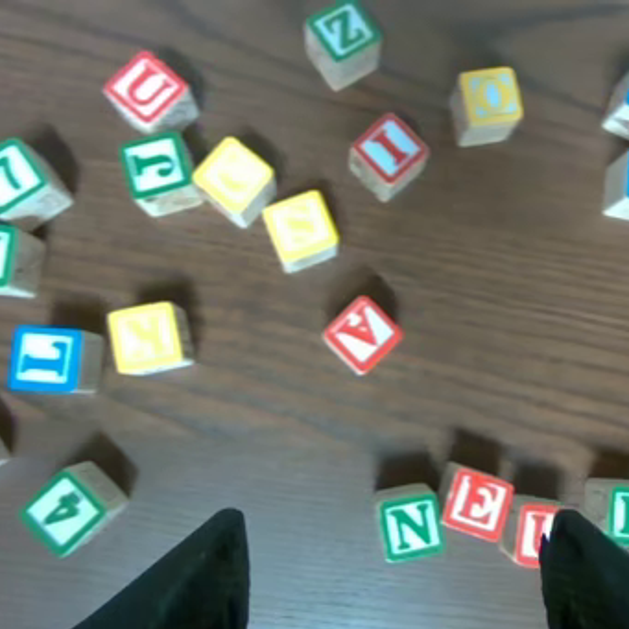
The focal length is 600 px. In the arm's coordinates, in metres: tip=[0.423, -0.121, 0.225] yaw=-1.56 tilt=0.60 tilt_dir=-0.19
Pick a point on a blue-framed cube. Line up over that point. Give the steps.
Blue-framed cube: pixel (58, 353)
Where the gripper would land: (331, 449)
Gap right in the image ≈ -0.131 m
Gap up in the image ≈ 0.046 m
Image right, in the arm's axes = (cos(yaw), sin(yaw)) = (cos(-1.56), sin(-1.56)) = (0.011, -1.000)
Image up, in the arm's axes = (-sin(yaw), cos(yaw)) = (1.000, 0.011)
Move = gap right × image right + gap up × image up = -0.131 × (0.011, -1.000) + 0.046 × (1.000, 0.011) = (0.045, 0.132) m
New position = tip + move = (0.423, -0.121) + (0.045, 0.132) = (0.468, 0.011) m
Distance to move = √(0.045² + 0.132²) = 0.139 m
Already lined up (within 0.02 m)? 0.139 ≥ 0.02, so no
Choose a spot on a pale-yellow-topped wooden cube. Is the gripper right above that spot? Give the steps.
Pale-yellow-topped wooden cube: pixel (233, 176)
Where the gripper would land: (331, 449)
Gap right in the image ≈ -0.053 m
Gap up in the image ≈ 0.137 m
Image right, in the arm's axes = (cos(yaw), sin(yaw)) = (cos(-1.56), sin(-1.56)) = (0.011, -1.000)
Image up, in the arm's axes = (-sin(yaw), cos(yaw)) = (1.000, 0.011)
Move = gap right × image right + gap up × image up = -0.053 × (0.011, -1.000) + 0.137 × (1.000, 0.011) = (0.136, 0.055) m
New position = tip + move = (0.423, -0.121) + (0.136, 0.055) = (0.559, -0.066) m
Distance to move = √(0.136² + 0.055²) = 0.147 m
Lined up (within 0.02 m)? 0.147 ≥ 0.02, so no
